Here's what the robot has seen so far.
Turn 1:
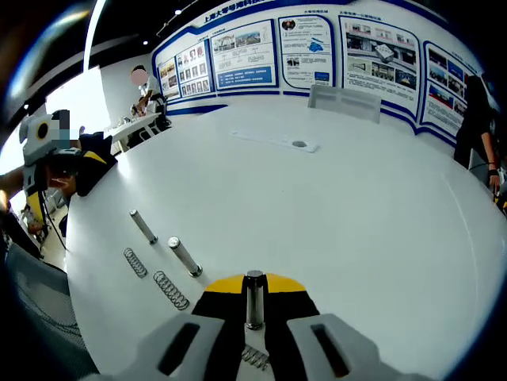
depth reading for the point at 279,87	187.4 cm
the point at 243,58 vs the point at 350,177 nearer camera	the point at 350,177
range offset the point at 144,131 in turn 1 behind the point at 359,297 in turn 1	164.7 cm
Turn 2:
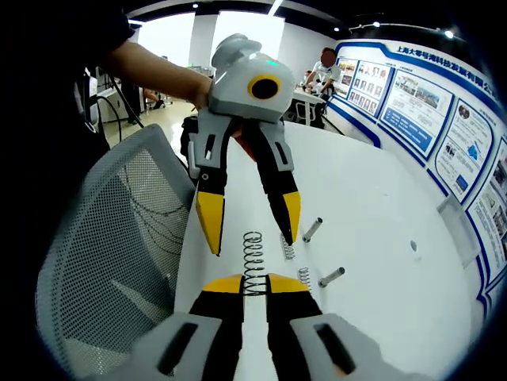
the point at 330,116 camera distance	368.8 cm
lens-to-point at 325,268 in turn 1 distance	15.8 cm
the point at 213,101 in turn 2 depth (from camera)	12.9 cm
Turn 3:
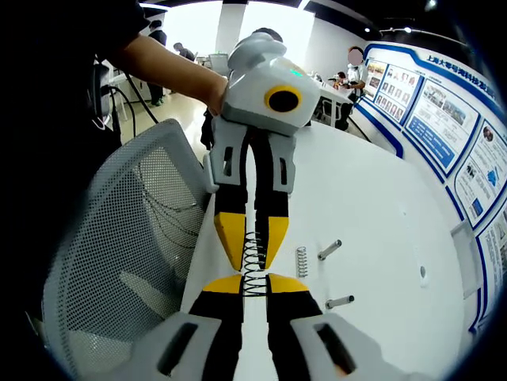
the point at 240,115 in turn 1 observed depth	73.3 cm
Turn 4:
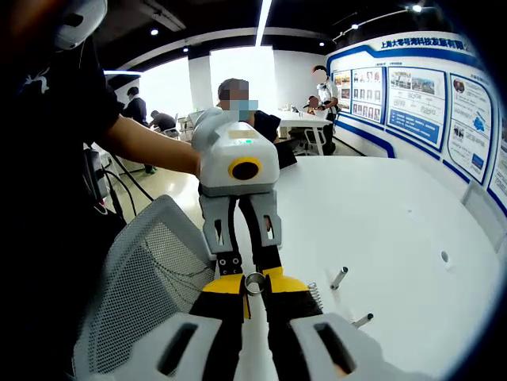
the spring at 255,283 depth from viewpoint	11.9 cm
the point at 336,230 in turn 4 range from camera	36.5 cm
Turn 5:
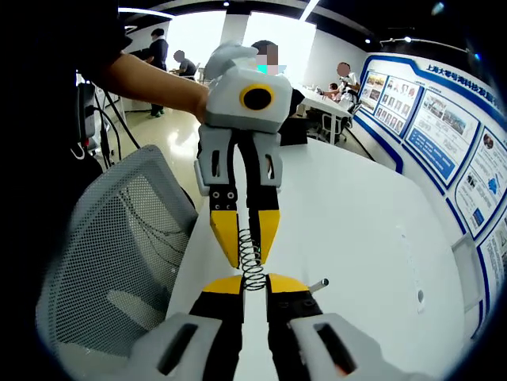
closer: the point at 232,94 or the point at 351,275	the point at 232,94
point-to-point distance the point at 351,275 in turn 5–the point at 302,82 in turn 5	444.3 cm
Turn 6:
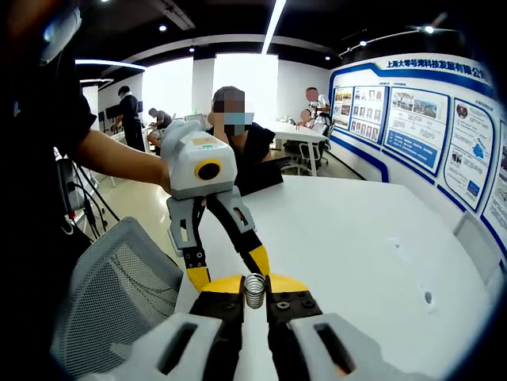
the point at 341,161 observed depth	362.7 cm
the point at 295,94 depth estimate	376.3 cm
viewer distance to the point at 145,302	20.6 cm
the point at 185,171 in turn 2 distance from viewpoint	32.0 cm
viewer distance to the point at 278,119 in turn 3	13.2 cm
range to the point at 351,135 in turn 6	306.7 cm
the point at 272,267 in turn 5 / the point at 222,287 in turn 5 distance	20.0 cm
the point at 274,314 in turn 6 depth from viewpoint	6.1 cm
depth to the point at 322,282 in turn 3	23.9 cm
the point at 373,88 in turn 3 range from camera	243.2 cm
